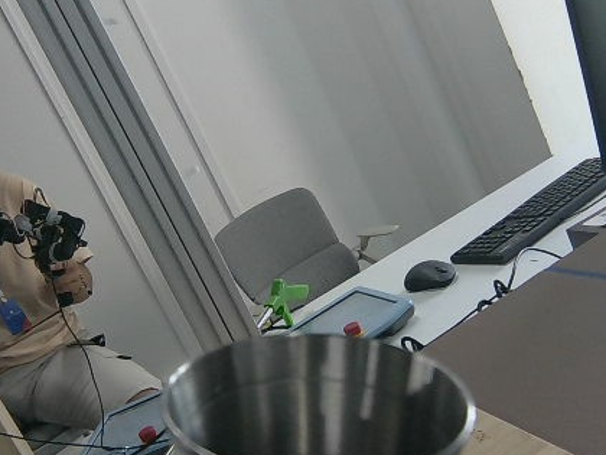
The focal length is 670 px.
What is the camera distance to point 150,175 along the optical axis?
0.657 meters

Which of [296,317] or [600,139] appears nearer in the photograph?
[600,139]

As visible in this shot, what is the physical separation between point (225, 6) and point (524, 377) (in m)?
2.370

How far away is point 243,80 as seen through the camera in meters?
2.754

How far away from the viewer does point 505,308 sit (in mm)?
818

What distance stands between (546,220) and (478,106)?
1419 mm

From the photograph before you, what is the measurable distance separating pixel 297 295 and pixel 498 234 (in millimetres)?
412

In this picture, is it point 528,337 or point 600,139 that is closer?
point 528,337

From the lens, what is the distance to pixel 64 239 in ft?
4.166

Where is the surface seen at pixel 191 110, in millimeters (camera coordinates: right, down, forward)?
(-446, -466, 2667)

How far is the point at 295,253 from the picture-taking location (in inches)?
93.09

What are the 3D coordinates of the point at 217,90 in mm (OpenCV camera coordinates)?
(-347, -554, 2711)

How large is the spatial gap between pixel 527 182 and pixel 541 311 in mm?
937

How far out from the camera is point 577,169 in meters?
1.489

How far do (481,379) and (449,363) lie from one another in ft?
0.208

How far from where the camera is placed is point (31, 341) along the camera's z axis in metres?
1.625

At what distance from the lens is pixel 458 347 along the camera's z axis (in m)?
0.776

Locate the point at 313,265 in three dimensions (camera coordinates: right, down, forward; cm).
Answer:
(3.7, 13.2, 236.7)

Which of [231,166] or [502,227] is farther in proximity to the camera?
[231,166]

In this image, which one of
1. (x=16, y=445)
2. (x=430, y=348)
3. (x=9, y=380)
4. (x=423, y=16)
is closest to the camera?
(x=430, y=348)

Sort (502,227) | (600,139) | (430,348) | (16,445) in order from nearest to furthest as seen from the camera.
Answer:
1. (430,348)
2. (600,139)
3. (16,445)
4. (502,227)

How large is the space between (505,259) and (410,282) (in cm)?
17.7

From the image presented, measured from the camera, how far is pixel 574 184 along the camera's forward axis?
4.601 feet
